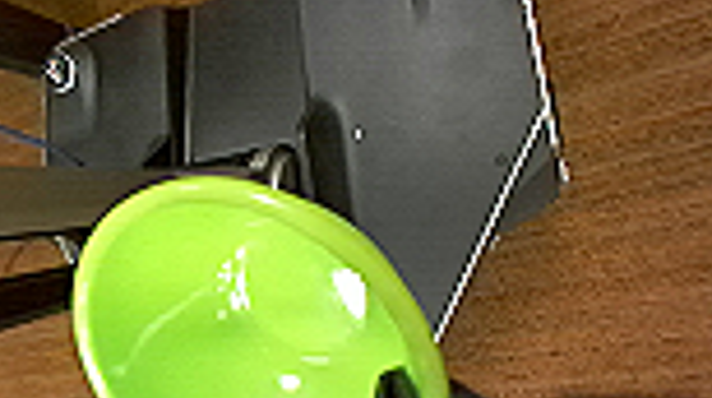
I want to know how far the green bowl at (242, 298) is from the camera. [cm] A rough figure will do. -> Looks like 17 centimetres.
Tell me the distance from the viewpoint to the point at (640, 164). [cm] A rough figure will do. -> 61 centimetres, roughly.
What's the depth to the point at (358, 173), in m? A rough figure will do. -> It's about 0.43 metres away.
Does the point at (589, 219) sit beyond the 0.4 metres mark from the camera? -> Yes
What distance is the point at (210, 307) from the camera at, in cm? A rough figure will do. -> That's 16 centimetres.
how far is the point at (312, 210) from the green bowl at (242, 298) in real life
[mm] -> approx 65 millimetres
